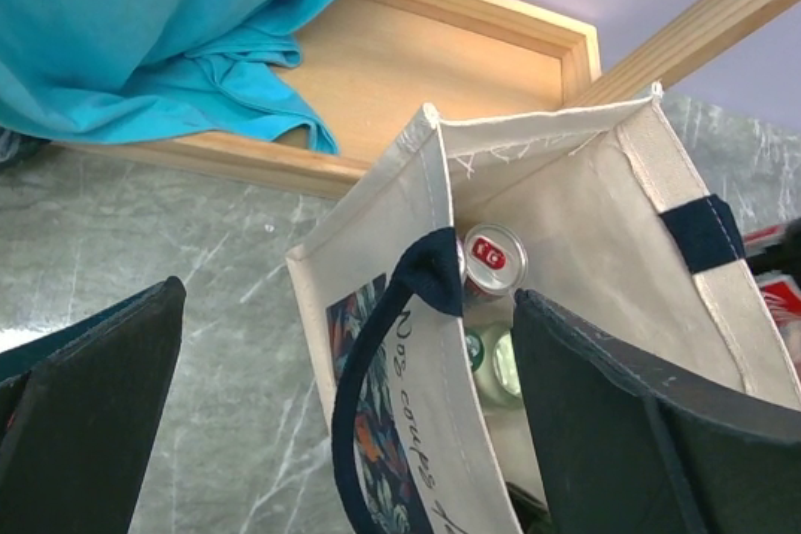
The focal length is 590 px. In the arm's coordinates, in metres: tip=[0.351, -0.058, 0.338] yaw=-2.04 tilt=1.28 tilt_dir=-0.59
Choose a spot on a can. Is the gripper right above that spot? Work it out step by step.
Can: at (494, 260)
Where the gripper would land: (205, 401)
Error right in the picture ≈ 0.167 m
Error up in the picture ≈ 0.089 m
Picture right, in the arm's axes = (cos(yaw), sin(yaw)) = (cos(-2.04), sin(-2.04)) = (-0.452, -0.892)
Picture up, in the arm's axes = (-sin(yaw), cos(yaw)) = (0.892, -0.452)
Move = error right × picture right + error up × picture up = 0.167 × (-0.452, -0.892) + 0.089 × (0.892, -0.452) = (0.004, -0.189) m
New position = tip + move = (0.351, -0.058) + (0.004, -0.189) = (0.355, -0.247) m
Distance to move = √(0.004² + (-0.189)²) = 0.189 m
Lined up (within 0.02 m)? 0.189 ≥ 0.02, so no
